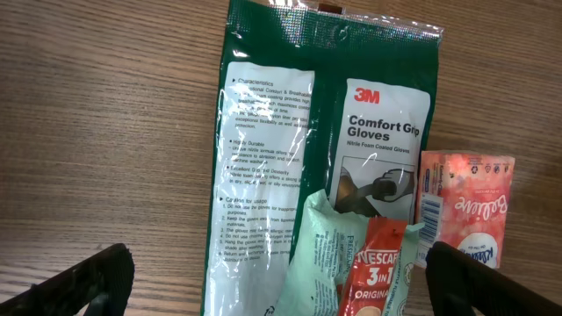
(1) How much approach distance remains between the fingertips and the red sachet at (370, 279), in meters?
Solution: Roughly 0.023 m.
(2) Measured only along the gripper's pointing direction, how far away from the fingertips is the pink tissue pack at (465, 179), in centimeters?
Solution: Roughly 7.2 cm.
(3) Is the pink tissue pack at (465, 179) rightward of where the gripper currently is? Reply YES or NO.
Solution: YES.
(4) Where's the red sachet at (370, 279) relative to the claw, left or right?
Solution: Right.
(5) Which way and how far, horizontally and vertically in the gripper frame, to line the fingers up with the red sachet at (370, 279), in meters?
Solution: 0.042 m right; 0.035 m down.
